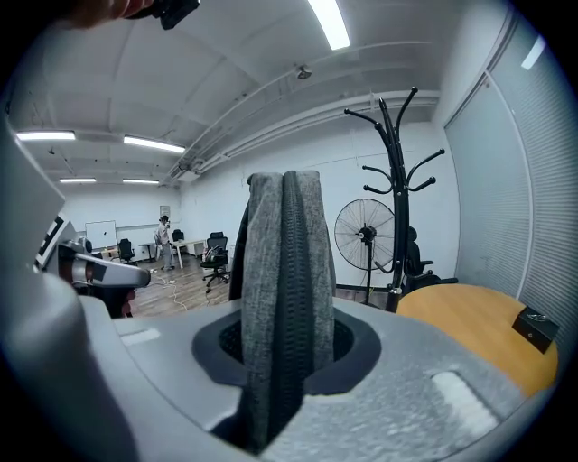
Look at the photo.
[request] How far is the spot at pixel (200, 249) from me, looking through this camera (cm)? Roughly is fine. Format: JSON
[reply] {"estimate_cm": 423}
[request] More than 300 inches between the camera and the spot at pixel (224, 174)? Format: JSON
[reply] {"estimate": false}
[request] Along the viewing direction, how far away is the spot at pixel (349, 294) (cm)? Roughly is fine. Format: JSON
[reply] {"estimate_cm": 190}
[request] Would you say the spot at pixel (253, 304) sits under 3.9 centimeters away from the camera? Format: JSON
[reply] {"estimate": false}
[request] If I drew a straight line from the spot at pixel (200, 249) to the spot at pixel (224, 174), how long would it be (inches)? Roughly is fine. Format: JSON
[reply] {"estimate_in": 109}
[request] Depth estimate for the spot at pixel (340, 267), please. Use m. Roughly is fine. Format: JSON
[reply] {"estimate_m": 2.06}
